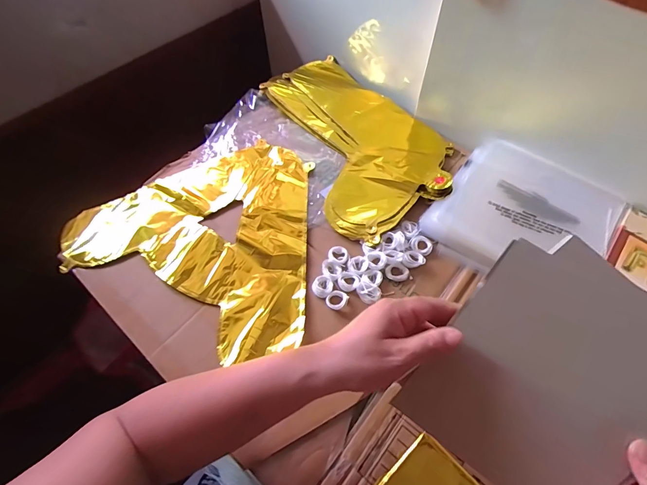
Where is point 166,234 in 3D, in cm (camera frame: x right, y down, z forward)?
(-23.6, -1.2, 52.6)

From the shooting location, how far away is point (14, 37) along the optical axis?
0.484 m

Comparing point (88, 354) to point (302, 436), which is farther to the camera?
point (88, 354)

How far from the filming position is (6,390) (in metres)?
1.110

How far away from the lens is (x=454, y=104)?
1.913ft

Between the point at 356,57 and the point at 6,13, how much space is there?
564 mm

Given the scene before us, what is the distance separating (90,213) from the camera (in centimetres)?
54.9

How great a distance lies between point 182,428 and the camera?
0.296m

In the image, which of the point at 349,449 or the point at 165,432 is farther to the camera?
the point at 349,449

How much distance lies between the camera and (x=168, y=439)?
296 mm

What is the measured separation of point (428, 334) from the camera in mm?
284

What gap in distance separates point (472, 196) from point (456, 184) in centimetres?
3.2

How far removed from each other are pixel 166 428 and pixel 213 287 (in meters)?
0.215

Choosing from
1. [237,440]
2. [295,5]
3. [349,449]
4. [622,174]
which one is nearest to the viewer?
[237,440]

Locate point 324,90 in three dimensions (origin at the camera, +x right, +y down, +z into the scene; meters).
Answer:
(0.001, -0.305, 0.700)

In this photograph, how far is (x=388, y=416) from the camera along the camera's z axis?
401mm

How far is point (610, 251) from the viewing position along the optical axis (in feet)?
1.541

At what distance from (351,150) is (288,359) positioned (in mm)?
408

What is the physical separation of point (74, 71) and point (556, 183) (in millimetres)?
922

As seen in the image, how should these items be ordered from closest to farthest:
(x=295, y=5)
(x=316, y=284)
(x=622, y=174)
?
1. (x=316, y=284)
2. (x=622, y=174)
3. (x=295, y=5)

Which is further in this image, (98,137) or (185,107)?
(185,107)

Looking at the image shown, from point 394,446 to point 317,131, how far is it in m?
0.502

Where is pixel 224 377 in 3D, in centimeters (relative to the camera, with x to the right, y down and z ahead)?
(-8.8, 12.1, 31.3)
